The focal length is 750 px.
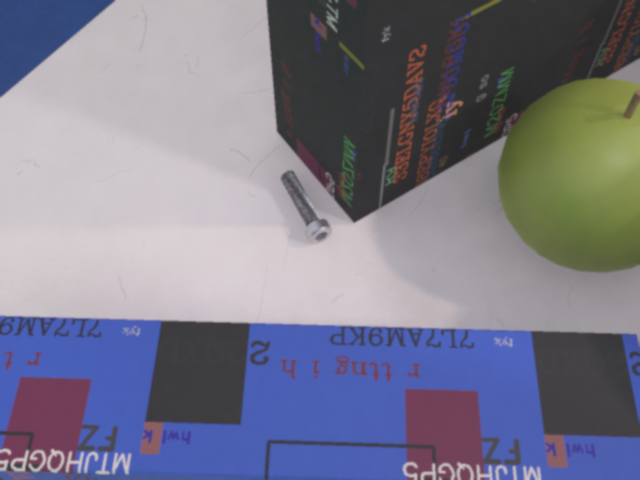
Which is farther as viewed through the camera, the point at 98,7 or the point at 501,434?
the point at 98,7

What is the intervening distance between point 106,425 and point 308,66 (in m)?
0.126

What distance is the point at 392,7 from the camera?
198mm

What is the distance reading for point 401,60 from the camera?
0.717 feet

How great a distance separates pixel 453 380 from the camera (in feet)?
0.672

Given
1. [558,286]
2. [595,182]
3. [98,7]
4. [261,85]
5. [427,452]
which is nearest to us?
[427,452]

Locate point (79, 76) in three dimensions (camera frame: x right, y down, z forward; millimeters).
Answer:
(-102, -70, 319)

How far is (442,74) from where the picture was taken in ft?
0.779

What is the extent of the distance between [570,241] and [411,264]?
0.191 feet

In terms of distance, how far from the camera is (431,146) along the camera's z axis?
0.882ft

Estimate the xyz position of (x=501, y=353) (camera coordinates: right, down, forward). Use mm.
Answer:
(51, 32, 209)

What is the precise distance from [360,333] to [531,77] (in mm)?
126

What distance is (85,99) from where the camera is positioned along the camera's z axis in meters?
0.312

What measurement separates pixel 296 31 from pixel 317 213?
6.8 cm

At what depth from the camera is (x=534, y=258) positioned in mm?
270

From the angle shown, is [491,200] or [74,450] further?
[491,200]

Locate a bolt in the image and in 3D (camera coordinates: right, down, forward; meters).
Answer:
(306, 209), at (-0.005, -0.011, 0.273)

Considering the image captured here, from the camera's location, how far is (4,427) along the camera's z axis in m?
0.198
